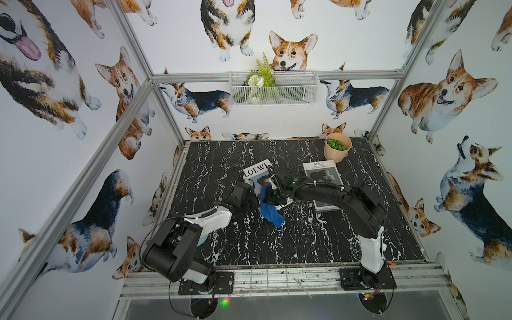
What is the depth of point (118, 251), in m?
0.72
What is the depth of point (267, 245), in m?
0.84
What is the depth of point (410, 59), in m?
0.89
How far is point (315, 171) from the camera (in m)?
1.04
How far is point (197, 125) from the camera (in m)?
1.18
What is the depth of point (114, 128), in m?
0.70
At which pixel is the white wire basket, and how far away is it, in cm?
(290, 87), 85.5 cm
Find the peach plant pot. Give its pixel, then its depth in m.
(337, 146), 1.057 m
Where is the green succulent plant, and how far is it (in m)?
(336, 144), 1.062 m
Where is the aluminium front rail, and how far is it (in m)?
(421, 277), 0.776 m
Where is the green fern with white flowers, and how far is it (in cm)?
(263, 77), 83.2 cm
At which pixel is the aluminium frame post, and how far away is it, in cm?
(402, 73), 93.6 cm
